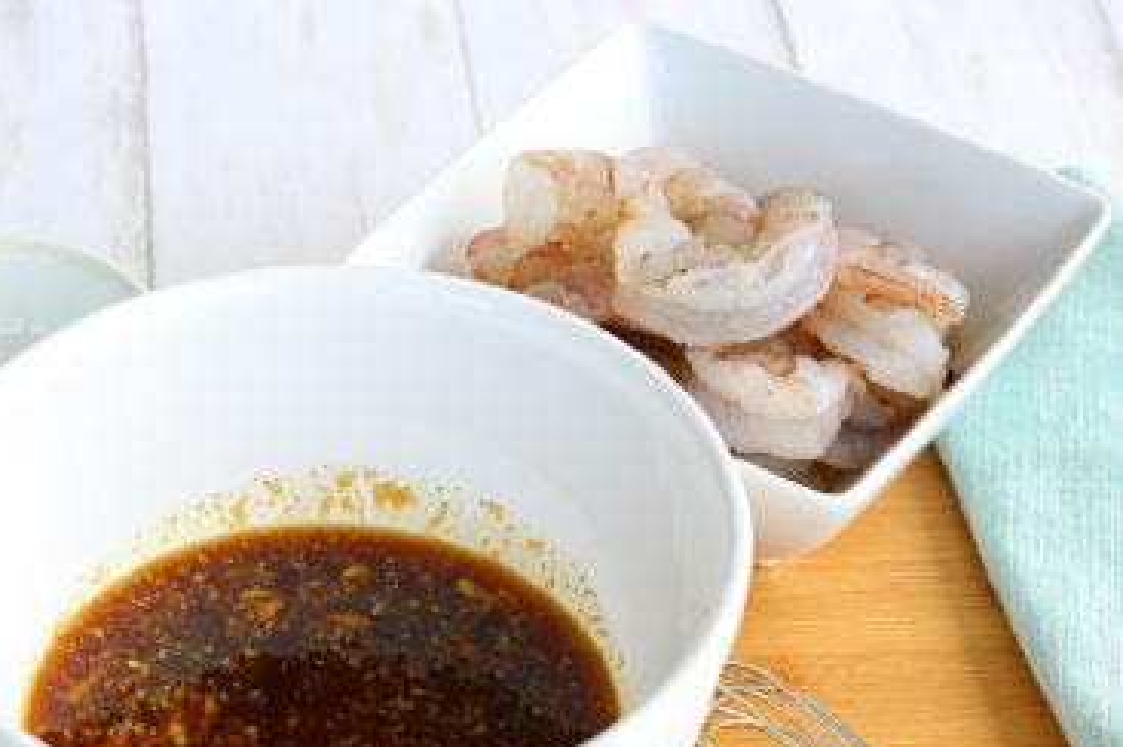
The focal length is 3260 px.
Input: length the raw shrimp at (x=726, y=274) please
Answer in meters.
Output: 0.062m.
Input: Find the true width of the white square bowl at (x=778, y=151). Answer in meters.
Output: 0.181m.
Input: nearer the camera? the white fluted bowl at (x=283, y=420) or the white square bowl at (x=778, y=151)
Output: The white fluted bowl.
